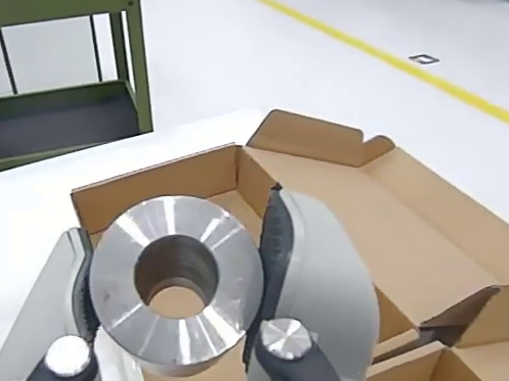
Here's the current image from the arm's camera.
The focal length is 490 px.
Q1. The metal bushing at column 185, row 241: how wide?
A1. 3.9 centimetres

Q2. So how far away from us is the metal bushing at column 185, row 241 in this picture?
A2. 11.6 centimetres

